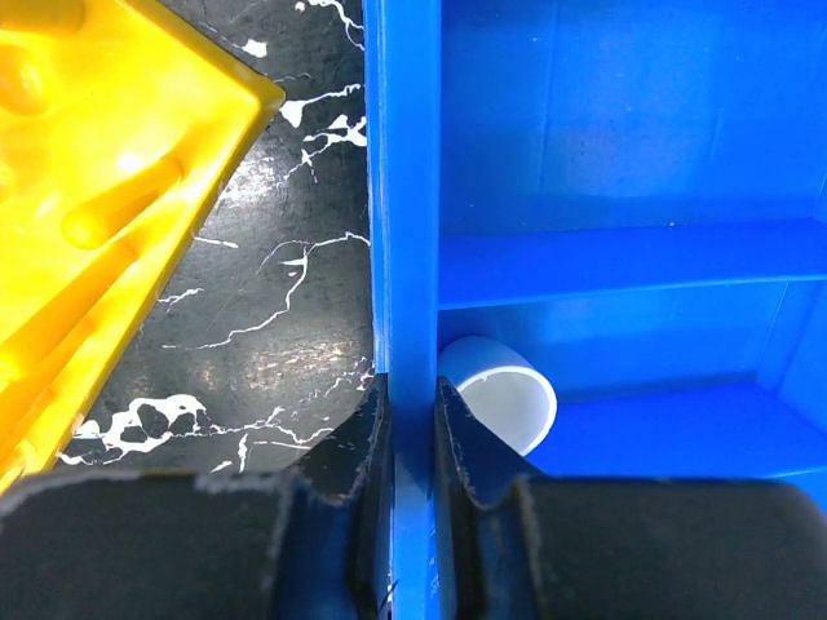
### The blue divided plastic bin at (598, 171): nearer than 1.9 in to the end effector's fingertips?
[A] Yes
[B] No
B

